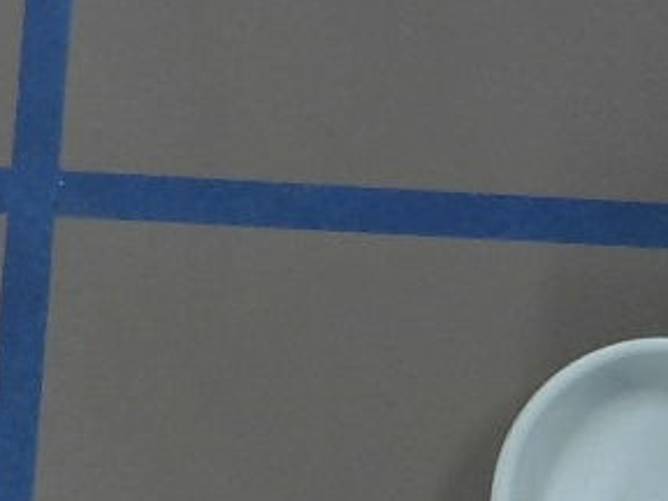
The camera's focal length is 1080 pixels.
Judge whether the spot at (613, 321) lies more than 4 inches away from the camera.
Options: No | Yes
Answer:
Yes
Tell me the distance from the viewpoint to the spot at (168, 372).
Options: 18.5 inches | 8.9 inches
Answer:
8.9 inches
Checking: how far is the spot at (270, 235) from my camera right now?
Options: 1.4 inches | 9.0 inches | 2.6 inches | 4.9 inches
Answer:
9.0 inches
